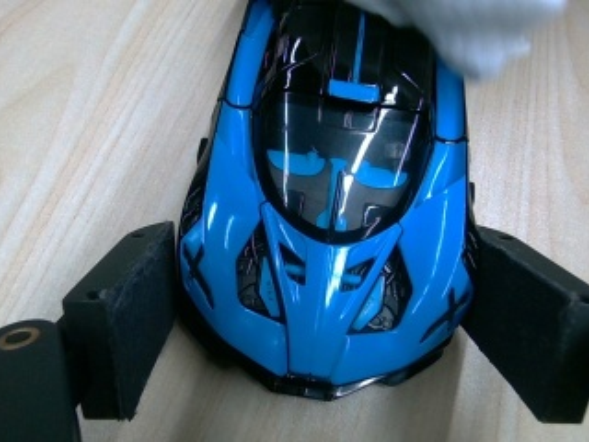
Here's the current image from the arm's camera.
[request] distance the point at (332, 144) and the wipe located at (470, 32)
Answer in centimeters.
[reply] 4.3
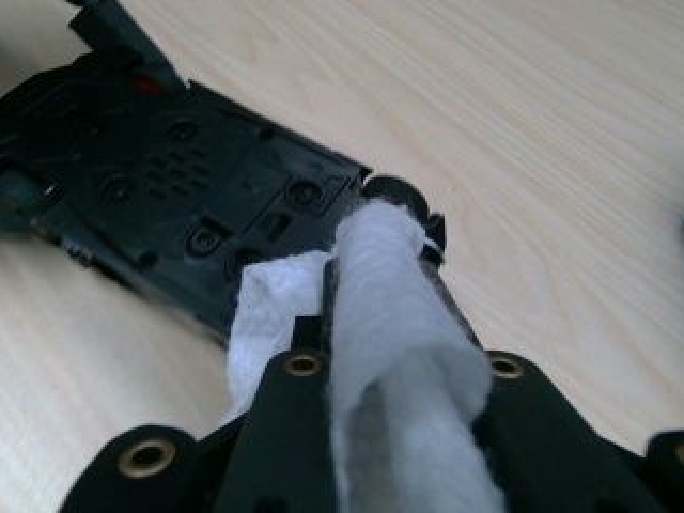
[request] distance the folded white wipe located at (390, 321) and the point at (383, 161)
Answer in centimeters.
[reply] 13.4
